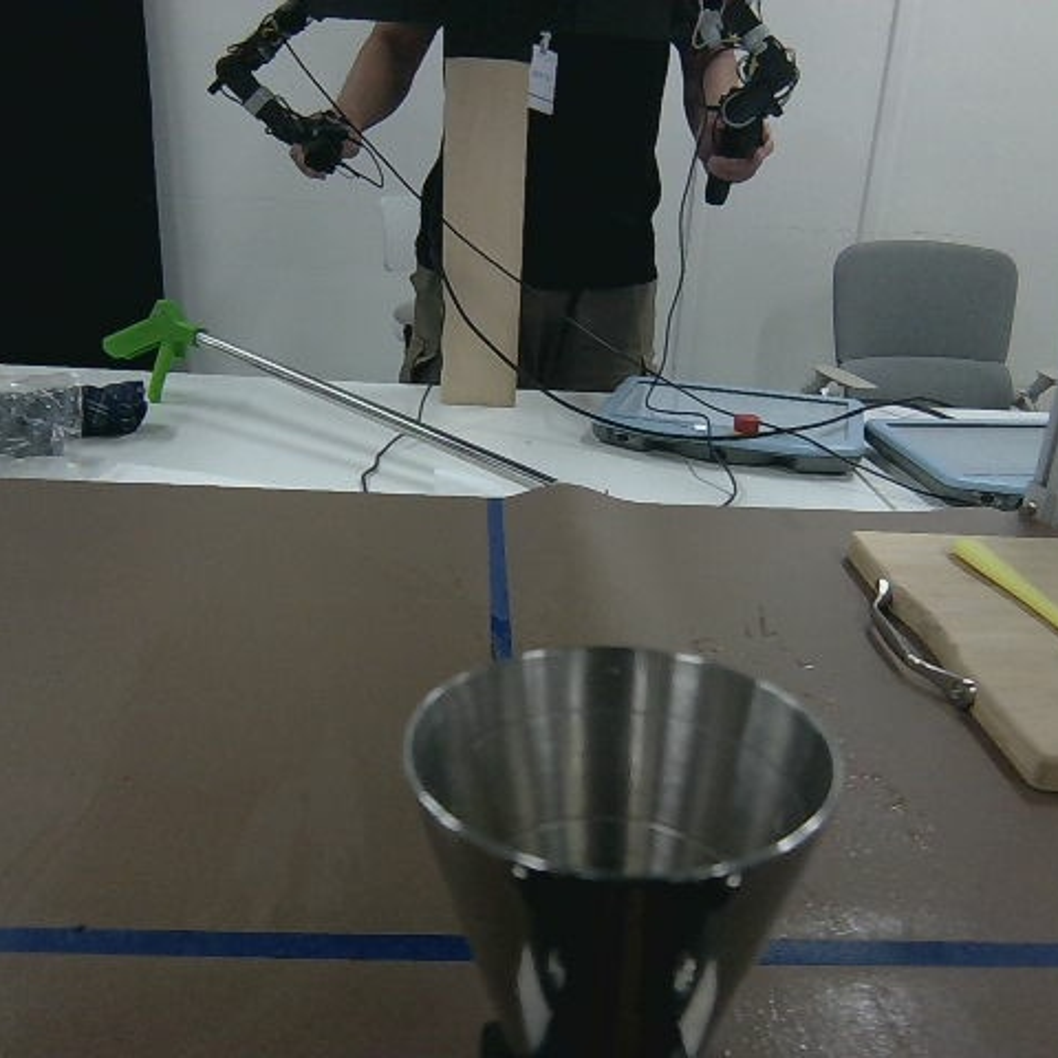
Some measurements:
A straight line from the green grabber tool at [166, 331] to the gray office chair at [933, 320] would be 1.733 m long.
